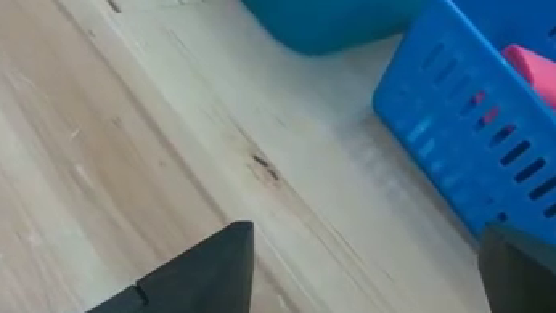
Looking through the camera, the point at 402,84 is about 7.5 inches away.
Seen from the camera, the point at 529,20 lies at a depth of 10.4 inches.
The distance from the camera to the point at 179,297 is 2.8 inches.
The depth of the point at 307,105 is 7.6 inches.
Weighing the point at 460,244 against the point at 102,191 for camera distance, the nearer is the point at 102,191.
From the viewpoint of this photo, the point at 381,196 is 7.2 inches away.
